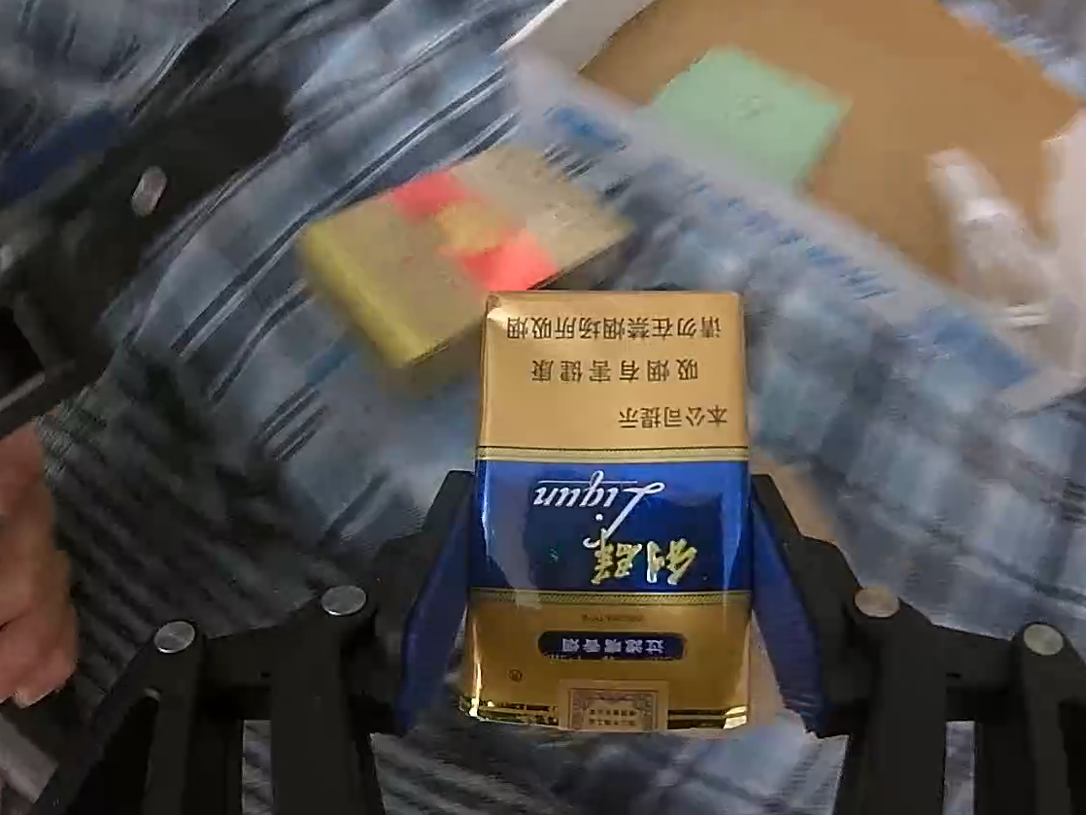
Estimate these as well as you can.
- narrower than 3.1 centimeters, the blue-and-gold pack?
A) Yes
B) No
- B
- Measure the red-and-gold box at pixel (464, 254) to the plaid cloth at pixel (974, 482), straight line.
A) 49.9 centimeters
B) 81.2 centimeters
C) 18.9 centimeters
D) 30.7 centimeters
- C
- Give me the range from the camera to the open carton.
A) 14.6 centimeters
B) 26.3 centimeters
- B
- How far into the scene is the blue-and-gold pack, counting from the camera?
A) 10.5 centimeters
B) 20.9 centimeters
- A
